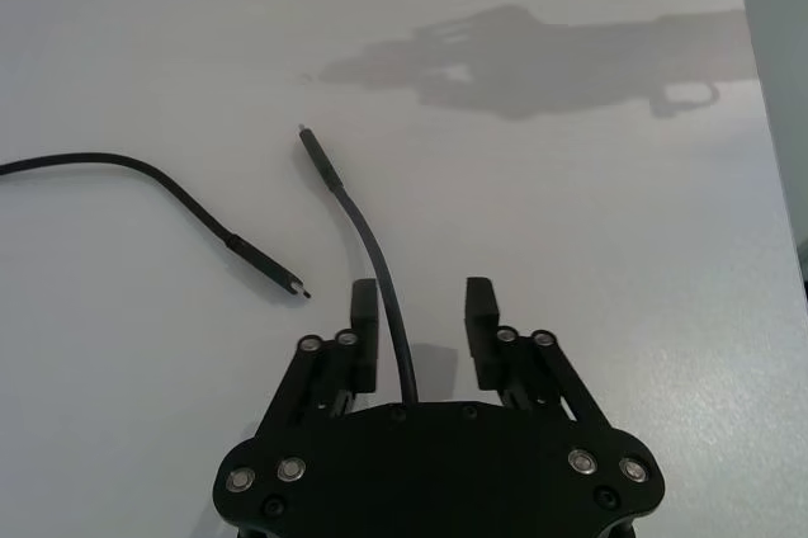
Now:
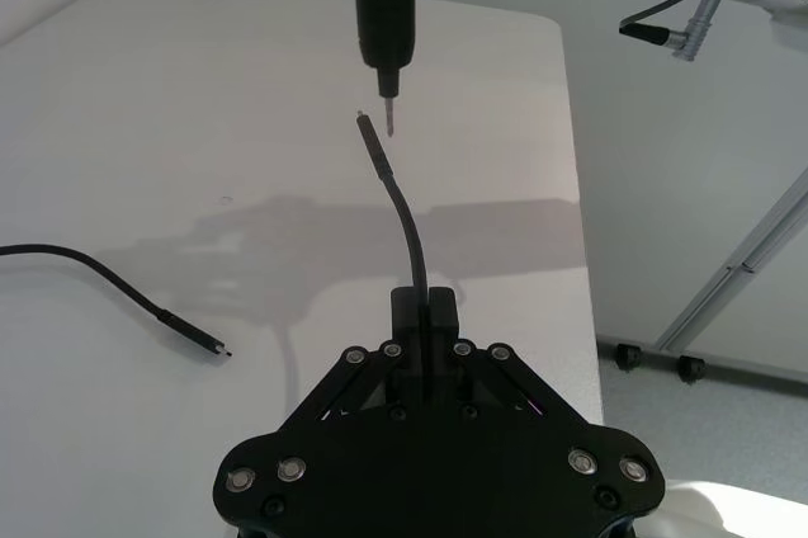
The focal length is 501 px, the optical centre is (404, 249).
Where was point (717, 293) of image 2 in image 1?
out of view
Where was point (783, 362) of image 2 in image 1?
out of view
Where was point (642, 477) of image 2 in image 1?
on the gripper
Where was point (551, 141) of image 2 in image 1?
out of view
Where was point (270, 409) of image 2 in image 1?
hidden
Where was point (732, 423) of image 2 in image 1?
out of view
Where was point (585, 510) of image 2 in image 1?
on the gripper
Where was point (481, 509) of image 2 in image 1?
on the gripper
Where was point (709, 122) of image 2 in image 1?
out of view
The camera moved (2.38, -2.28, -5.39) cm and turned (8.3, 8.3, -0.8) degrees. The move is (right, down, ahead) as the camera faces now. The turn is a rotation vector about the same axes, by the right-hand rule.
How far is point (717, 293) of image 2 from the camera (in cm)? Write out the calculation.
Match in image 1: out of view, so can't triangulate
Estimated depth ≈ 119.6 cm
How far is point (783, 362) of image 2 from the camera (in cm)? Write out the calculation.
Match in image 1: out of view, so can't triangulate
Estimated depth ≈ 135.7 cm
